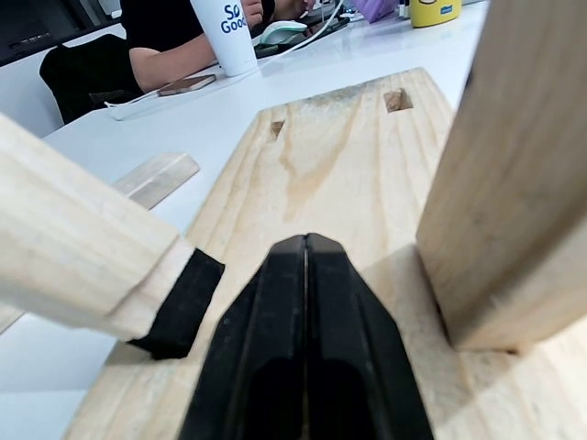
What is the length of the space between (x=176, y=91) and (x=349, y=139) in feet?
1.531

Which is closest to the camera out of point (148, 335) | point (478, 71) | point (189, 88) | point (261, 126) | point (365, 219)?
point (478, 71)

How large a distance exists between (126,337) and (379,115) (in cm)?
17.3

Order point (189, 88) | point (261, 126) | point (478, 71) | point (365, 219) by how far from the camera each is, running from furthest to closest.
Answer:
1. point (189, 88)
2. point (261, 126)
3. point (365, 219)
4. point (478, 71)

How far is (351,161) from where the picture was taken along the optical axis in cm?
14.5

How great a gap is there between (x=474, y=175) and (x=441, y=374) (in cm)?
5.0

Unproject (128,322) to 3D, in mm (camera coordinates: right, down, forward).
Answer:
(-49, 26, 81)

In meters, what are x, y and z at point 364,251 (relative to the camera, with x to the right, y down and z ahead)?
(0.025, 0.007, 0.104)

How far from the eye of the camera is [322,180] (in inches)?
5.55

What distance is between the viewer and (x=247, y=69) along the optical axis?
47.2 cm

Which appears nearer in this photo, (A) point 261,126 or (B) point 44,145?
(B) point 44,145

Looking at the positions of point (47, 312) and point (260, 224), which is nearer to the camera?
point (47, 312)

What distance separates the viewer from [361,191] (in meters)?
0.127

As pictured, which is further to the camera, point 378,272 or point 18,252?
point 378,272

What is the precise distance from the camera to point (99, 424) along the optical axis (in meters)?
0.079

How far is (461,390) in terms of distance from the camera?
6.8cm

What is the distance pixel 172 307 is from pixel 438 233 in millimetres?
86

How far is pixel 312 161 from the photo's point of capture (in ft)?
0.510

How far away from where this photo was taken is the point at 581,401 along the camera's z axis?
0.061 meters

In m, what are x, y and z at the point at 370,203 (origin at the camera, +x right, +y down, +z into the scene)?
(0.031, -0.013, 0.120)

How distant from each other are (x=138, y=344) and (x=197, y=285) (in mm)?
25

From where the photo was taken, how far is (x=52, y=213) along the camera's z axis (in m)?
0.068

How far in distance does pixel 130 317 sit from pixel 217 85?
45.1cm
